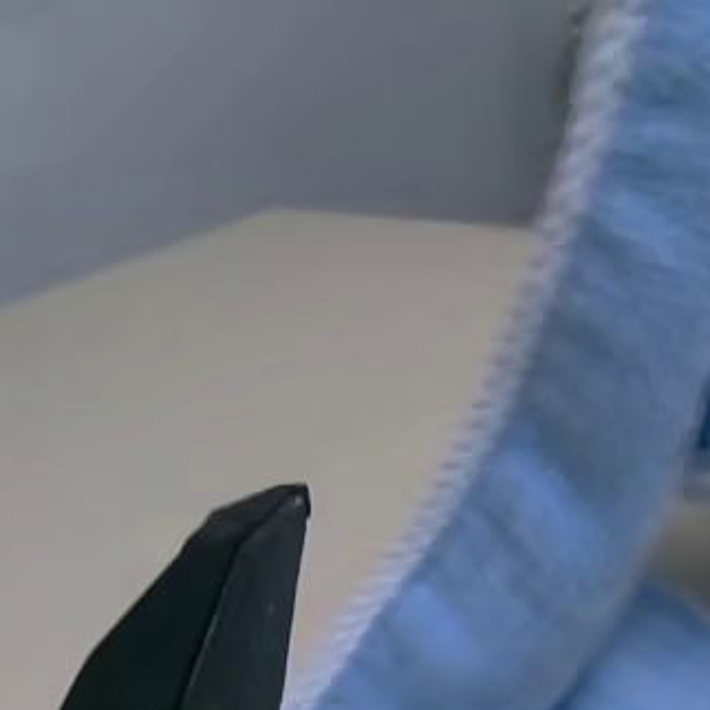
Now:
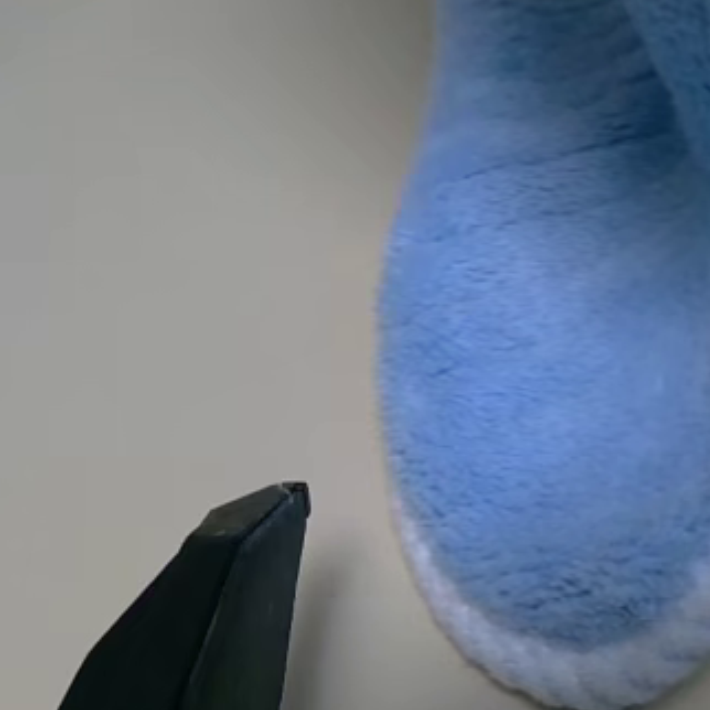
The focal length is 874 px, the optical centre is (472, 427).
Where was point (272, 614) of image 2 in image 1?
on the gripper
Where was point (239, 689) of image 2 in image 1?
on the gripper
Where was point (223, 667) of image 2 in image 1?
on the gripper
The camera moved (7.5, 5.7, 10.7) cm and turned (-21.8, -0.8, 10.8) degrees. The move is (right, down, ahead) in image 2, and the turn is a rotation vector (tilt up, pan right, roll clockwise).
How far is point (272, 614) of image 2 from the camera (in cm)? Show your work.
Match in image 1: it moves with the camera, so can't triangulate
Depth by eye ≈ 11.0 cm
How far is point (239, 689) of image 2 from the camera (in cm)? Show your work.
Match in image 1: it moves with the camera, so can't triangulate
Depth by eye ≈ 9.5 cm
